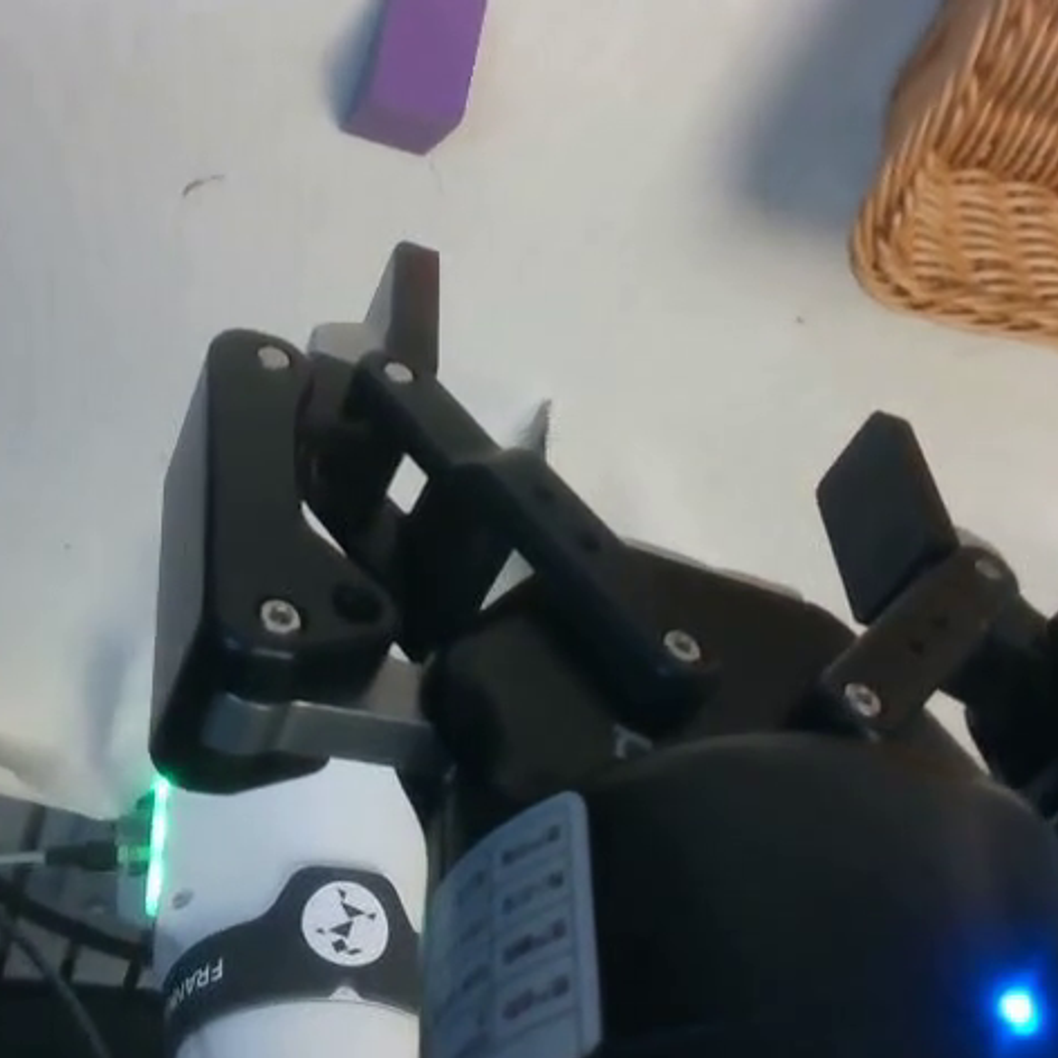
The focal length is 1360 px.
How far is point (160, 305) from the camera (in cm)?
48.6
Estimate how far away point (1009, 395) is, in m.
0.546
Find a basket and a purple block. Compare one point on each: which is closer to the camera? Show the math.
Basket: at (1007, 214), depth ≈ 45.3 cm
Purple block: at (409, 106), depth ≈ 40.6 cm
Compare the depths: 40.6 < 45.3
Answer: purple block
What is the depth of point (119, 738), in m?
0.631
